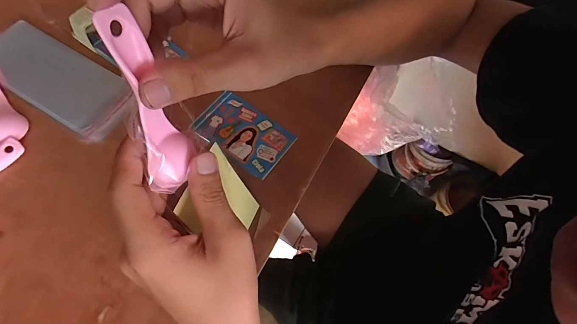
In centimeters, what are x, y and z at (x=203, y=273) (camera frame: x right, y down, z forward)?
(-4.9, 6.4, 19.0)

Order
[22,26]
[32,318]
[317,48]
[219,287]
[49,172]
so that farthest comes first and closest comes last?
[22,26] → [49,172] → [32,318] → [317,48] → [219,287]

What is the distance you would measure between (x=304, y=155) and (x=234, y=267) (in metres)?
0.173

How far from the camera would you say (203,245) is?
0.199 meters

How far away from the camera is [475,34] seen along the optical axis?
32.6 centimetres

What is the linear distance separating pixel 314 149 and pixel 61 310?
10.64 inches

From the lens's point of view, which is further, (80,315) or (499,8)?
(499,8)

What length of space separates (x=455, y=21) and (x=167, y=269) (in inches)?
13.03

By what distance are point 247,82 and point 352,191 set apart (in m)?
0.337

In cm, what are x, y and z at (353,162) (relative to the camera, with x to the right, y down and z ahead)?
(9.9, 0.0, 49.7)

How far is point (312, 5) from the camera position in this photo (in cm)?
44.7

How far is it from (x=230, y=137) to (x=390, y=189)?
0.275 metres

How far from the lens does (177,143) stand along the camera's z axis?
210mm

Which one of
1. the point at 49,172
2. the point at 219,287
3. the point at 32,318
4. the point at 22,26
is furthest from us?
the point at 22,26

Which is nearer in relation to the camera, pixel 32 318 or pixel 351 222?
pixel 32 318

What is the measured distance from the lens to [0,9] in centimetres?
40.4

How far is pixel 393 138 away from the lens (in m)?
0.575

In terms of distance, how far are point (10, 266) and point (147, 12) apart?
0.267 m

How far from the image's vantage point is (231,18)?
0.177 meters

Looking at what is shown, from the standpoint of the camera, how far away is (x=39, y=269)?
0.944 ft

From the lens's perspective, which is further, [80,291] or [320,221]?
[320,221]

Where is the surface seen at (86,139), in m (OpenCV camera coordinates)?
(-0.209, -0.023, 0.339)

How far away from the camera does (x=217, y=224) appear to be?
0.199 meters
